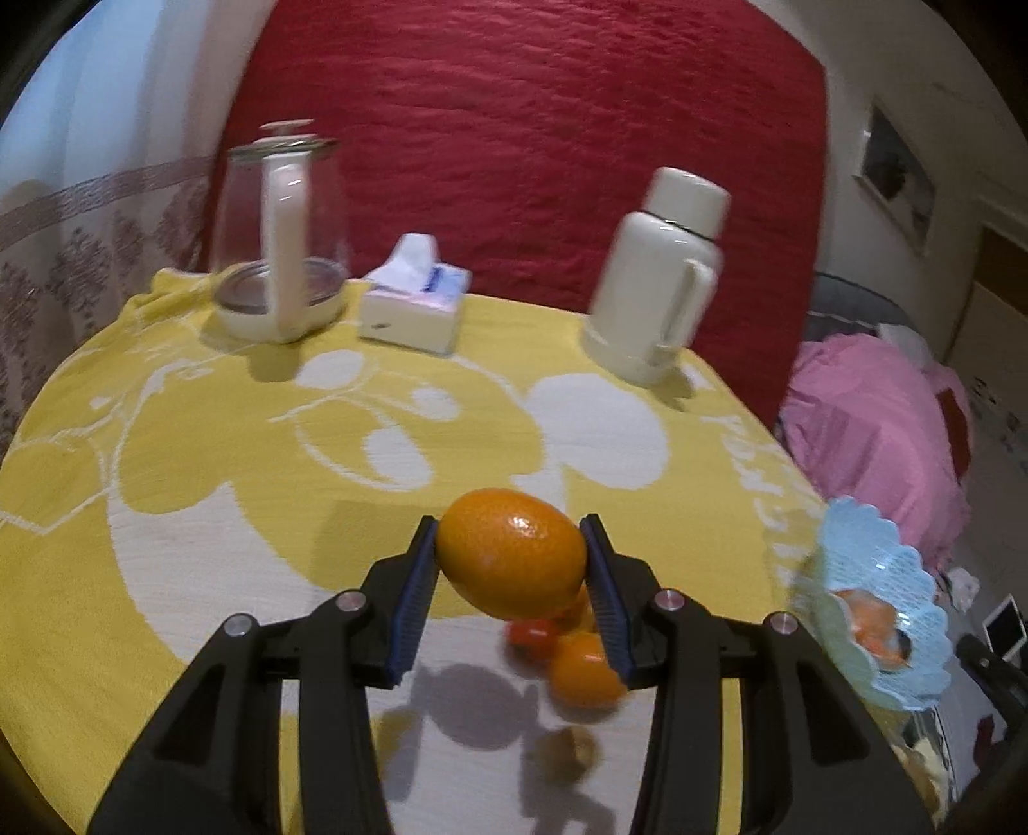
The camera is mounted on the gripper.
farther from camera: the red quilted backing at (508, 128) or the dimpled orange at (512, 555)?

red quilted backing

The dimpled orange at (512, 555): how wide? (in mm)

45

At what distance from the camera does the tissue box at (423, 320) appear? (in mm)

358

